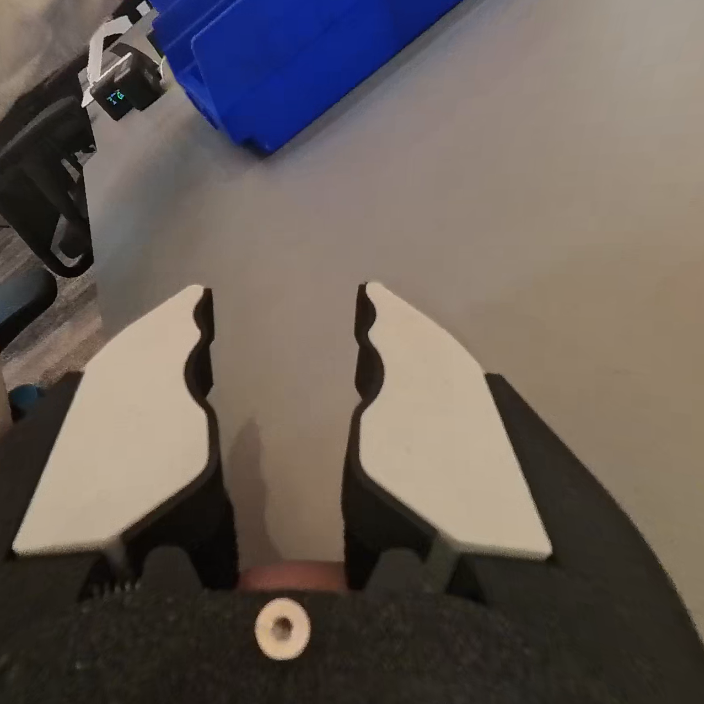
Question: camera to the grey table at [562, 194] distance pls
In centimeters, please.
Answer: 20.8cm

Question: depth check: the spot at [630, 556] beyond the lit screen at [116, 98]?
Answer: No

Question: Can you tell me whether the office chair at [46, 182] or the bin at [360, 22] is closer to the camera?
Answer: The bin

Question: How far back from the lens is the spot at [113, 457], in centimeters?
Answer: 7.0cm

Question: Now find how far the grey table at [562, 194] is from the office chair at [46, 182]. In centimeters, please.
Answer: 107.9cm

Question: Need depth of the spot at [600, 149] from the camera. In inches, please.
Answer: 8.4in

